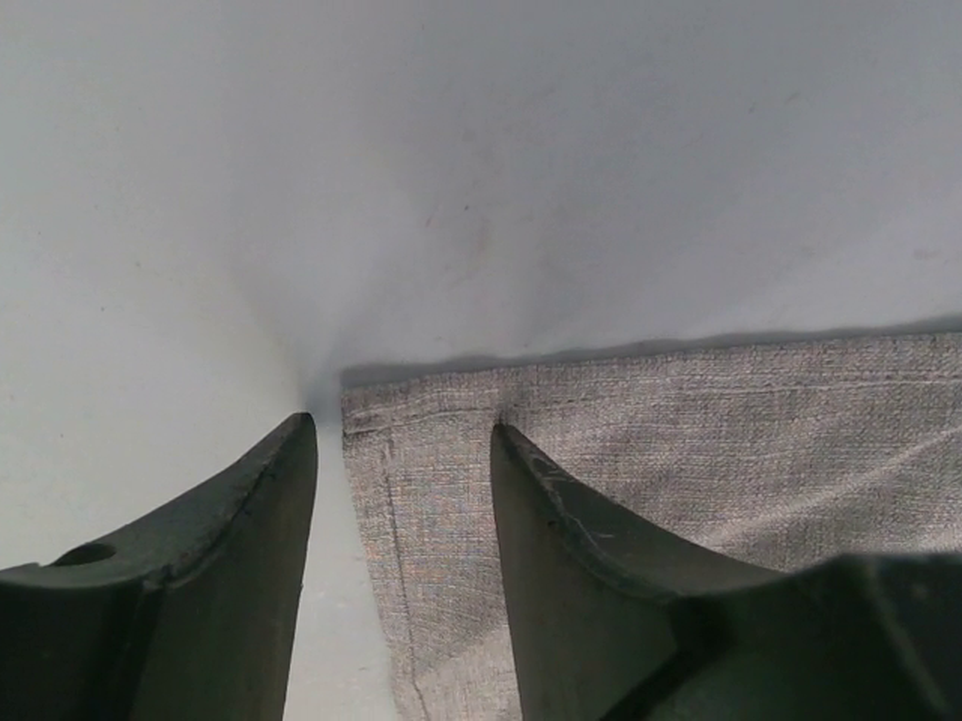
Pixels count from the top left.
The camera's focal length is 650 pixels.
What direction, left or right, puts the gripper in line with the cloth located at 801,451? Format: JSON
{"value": "right"}

